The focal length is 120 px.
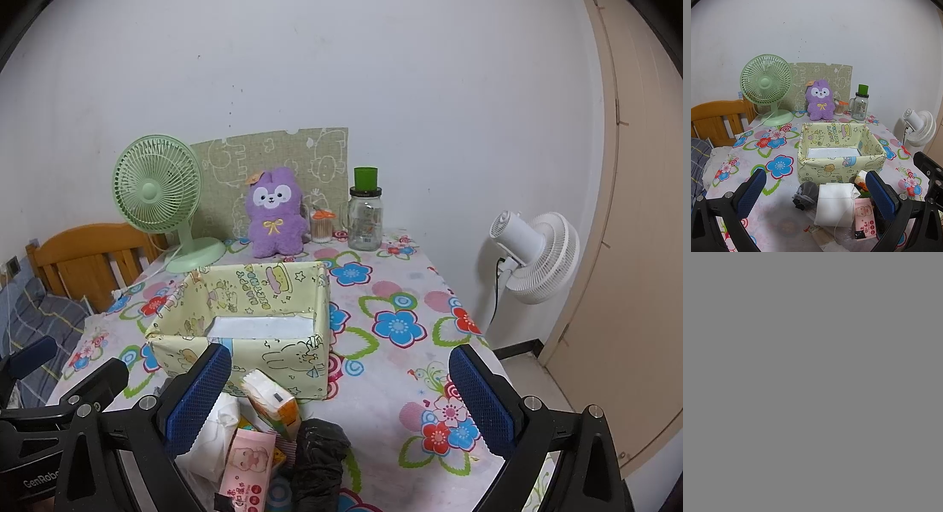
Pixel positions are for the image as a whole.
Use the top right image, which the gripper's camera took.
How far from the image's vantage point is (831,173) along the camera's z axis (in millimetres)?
233

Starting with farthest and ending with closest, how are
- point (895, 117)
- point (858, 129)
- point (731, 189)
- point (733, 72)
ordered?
point (895, 117) → point (733, 72) → point (858, 129) → point (731, 189)

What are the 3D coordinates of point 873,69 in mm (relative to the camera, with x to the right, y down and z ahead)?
(348, -354, 615)

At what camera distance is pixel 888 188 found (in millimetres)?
70

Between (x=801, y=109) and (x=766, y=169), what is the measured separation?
18.12 inches

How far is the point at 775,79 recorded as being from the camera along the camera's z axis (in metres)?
0.408

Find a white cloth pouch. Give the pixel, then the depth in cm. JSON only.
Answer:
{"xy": [835, 203], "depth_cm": 18.1}

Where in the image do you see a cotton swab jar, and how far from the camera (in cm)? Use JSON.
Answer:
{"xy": [839, 108], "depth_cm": 63.8}

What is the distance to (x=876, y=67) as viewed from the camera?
60.9cm

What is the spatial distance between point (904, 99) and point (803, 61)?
2.485ft

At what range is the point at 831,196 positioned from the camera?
19.3cm

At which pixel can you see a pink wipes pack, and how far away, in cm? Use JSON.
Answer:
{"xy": [864, 217], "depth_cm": 16.1}

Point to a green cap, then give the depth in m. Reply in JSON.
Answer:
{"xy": [863, 89], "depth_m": 0.545}

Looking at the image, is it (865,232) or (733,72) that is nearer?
(865,232)

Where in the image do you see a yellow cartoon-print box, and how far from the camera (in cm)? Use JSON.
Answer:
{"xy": [839, 167], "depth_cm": 22.1}

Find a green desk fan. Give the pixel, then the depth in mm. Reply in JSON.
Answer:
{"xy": [767, 87], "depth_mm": 410}

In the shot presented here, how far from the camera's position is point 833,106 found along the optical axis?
23.51 inches

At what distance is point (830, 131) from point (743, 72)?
39.5 centimetres

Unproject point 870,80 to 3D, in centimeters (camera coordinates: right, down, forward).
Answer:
(33.0, -28.5, 64.9)

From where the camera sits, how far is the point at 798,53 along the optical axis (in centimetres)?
55.3

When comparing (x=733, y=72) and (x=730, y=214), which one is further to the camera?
(x=733, y=72)

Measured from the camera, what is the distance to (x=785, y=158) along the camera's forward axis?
1.144 feet

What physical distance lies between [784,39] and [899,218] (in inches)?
28.80
